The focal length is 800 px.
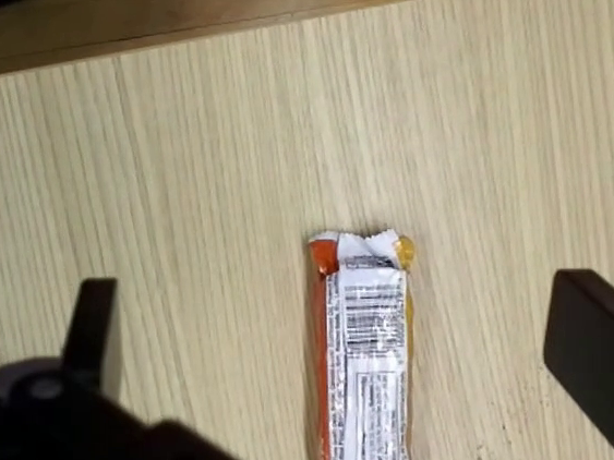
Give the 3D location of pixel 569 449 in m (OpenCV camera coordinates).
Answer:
(0.119, 0.102, 0.394)

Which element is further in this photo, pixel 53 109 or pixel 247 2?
pixel 247 2

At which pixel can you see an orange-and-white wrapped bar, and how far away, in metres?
(368, 356), 0.353 metres

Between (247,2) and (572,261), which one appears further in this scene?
(247,2)

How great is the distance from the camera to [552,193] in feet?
1.266

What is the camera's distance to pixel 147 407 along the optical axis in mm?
369

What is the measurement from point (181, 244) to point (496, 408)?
0.165 m

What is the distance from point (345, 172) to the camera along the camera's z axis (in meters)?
0.374

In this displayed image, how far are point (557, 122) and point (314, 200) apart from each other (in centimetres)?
11.6

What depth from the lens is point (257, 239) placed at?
1.216ft

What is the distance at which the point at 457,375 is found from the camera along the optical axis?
38.6 cm

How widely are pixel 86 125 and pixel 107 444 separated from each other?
28.4 cm

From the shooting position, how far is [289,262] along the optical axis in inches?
14.69

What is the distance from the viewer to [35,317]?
0.360 metres

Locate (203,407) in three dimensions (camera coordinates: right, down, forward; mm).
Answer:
(-49, 83, 372)

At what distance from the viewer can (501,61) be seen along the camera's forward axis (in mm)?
379

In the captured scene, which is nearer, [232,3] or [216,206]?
[216,206]

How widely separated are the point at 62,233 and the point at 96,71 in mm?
77
